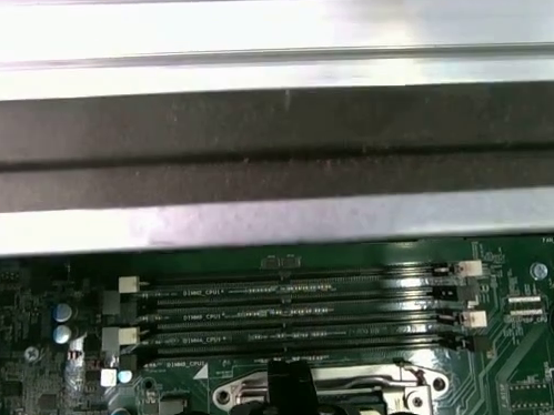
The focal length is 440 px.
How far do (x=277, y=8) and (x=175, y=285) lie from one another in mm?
157

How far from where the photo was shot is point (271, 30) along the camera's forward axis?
0.778 ft

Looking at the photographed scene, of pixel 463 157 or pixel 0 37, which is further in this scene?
pixel 0 37

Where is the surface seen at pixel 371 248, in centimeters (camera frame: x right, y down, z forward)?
(4.3, 1.8, 20.1)

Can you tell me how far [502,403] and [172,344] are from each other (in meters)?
0.147

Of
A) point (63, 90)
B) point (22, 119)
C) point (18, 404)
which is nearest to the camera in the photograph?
point (22, 119)

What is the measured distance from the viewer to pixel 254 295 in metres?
0.195

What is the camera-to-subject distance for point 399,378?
0.191 metres

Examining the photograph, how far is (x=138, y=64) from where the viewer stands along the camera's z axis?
9.09 inches

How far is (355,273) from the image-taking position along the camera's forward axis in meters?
0.198

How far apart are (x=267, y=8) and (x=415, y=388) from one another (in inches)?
8.02

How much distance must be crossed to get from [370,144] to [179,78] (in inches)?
7.86

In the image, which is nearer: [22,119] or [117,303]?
[22,119]

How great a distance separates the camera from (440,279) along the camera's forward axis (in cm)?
19.6

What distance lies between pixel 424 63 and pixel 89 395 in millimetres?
233

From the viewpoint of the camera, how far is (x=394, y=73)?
238 mm

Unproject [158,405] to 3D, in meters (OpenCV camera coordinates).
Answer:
(-0.051, 0.085, 0.186)

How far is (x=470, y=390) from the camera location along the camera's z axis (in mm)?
195

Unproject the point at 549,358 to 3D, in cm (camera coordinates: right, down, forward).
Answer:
(12.2, 6.8, 19.9)

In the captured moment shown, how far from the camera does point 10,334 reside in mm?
188

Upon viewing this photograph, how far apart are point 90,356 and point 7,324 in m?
0.040

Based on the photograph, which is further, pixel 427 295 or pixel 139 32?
pixel 139 32

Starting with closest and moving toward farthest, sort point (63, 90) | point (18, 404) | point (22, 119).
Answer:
point (22, 119), point (18, 404), point (63, 90)
